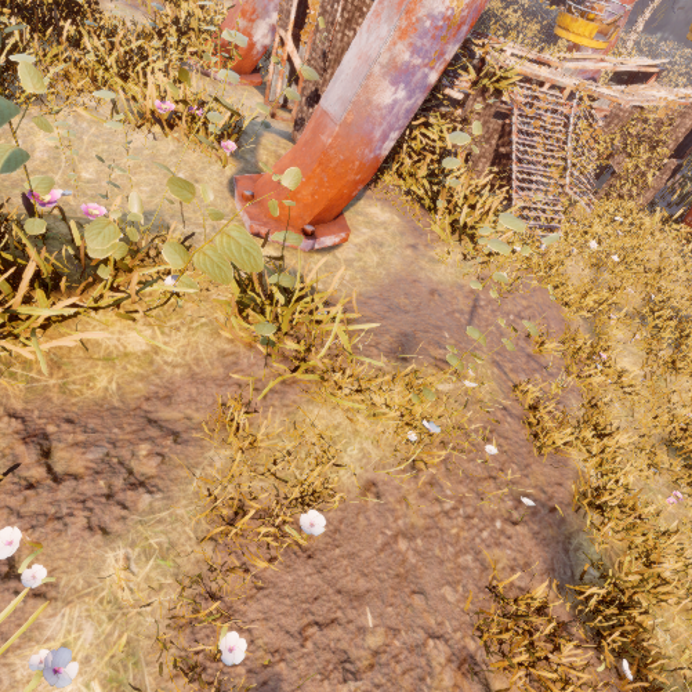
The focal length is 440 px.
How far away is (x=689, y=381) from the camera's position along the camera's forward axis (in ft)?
33.6

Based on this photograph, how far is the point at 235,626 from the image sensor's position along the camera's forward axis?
3.95 metres

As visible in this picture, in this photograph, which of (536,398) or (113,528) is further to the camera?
(536,398)

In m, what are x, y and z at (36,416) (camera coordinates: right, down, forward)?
(-3.42, 0.78, 4.75)

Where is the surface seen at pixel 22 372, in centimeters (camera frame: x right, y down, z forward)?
(-376, 31, 500)

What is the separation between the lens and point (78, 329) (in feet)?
18.5

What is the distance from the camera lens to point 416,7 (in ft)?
23.7

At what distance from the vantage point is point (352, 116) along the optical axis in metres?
8.00

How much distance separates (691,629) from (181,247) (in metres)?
7.89

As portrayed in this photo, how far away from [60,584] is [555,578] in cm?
535

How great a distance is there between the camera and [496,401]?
24.0 ft

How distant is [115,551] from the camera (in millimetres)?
3867

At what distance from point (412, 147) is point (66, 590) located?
11.6 metres

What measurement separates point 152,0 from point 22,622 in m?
19.7

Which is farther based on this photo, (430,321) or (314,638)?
(430,321)

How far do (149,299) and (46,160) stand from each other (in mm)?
4569

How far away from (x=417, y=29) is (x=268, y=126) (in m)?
3.92

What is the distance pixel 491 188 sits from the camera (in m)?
14.0

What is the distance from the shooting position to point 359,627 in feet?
14.5

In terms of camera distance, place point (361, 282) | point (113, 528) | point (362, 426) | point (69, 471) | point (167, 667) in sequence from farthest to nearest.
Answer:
1. point (361, 282)
2. point (362, 426)
3. point (69, 471)
4. point (113, 528)
5. point (167, 667)

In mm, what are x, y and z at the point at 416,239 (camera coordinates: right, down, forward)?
(1609, -2435, 10301)

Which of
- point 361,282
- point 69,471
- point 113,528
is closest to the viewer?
point 113,528
